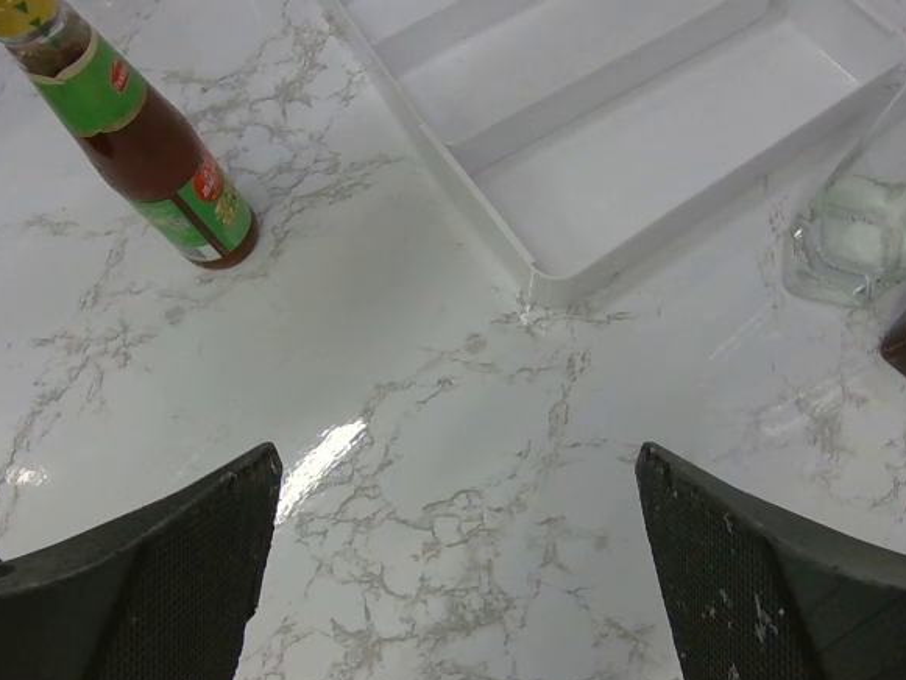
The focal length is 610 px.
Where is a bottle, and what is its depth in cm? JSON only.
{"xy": [145, 148], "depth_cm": 29.4}
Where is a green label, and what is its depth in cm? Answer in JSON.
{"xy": [97, 94], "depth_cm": 26.3}
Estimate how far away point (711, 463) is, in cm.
33.7
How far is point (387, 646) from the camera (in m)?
0.322
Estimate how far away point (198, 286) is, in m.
0.394
